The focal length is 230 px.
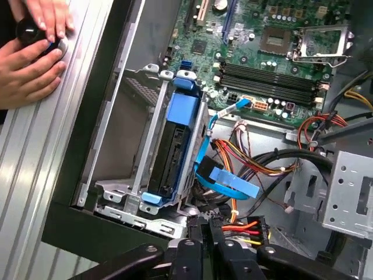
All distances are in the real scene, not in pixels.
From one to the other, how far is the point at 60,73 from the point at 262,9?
361 mm

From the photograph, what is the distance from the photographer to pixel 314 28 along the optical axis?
33.3cm

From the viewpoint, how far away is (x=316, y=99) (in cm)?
30.9

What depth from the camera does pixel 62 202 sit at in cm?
19.7

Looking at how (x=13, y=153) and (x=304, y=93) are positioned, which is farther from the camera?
(x=13, y=153)

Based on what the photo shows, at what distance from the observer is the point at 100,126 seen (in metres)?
0.207

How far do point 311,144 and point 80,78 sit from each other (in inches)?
15.18

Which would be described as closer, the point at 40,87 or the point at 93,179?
the point at 93,179

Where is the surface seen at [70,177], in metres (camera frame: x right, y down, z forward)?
(-0.101, 0.030, 0.199)

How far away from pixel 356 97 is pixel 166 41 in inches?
10.78

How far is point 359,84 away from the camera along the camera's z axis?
305 millimetres

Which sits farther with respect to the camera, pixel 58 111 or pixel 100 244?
pixel 58 111

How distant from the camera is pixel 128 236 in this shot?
18.6cm

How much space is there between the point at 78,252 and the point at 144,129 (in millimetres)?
215

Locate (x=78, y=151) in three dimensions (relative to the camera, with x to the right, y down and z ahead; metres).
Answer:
(-0.094, 0.008, 0.201)

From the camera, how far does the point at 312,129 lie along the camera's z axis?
32.4cm

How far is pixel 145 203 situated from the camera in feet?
0.666
